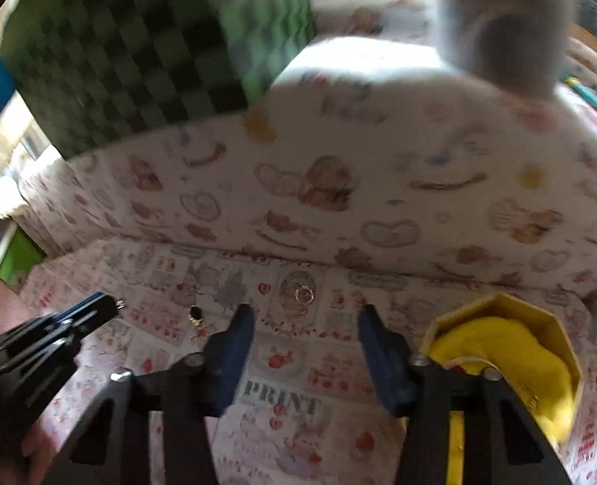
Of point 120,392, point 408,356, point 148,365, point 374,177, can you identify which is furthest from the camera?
point 148,365

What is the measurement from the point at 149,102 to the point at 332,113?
0.077m

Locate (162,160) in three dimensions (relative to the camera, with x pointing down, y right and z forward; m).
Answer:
(-0.053, -0.088, 0.144)

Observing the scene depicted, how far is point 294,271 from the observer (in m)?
0.203

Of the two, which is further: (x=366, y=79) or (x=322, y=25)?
(x=322, y=25)

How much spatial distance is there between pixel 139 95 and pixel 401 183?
12.7 centimetres

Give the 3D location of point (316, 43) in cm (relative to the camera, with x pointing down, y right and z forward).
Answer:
(-12.4, 1.0, 12.6)

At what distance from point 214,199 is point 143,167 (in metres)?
0.059

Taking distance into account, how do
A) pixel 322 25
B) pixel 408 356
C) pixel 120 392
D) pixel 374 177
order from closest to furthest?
pixel 120 392, pixel 408 356, pixel 374 177, pixel 322 25

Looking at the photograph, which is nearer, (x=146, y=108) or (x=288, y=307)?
(x=146, y=108)

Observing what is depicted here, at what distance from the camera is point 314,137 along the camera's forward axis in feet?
0.357

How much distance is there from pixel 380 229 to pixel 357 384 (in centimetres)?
9.9

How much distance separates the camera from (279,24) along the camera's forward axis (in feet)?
0.289

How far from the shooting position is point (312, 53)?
11.0 cm

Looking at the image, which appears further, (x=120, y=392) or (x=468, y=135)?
(x=468, y=135)

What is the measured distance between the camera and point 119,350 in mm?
180

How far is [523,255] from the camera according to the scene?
127 mm

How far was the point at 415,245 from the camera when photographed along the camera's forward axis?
152 millimetres

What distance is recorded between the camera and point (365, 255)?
0.576 feet

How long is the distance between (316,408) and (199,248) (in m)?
0.174

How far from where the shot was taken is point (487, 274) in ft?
0.506

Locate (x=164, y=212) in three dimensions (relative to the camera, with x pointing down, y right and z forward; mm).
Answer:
(-26, -113, 196)

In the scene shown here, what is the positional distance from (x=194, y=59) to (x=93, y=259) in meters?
0.332
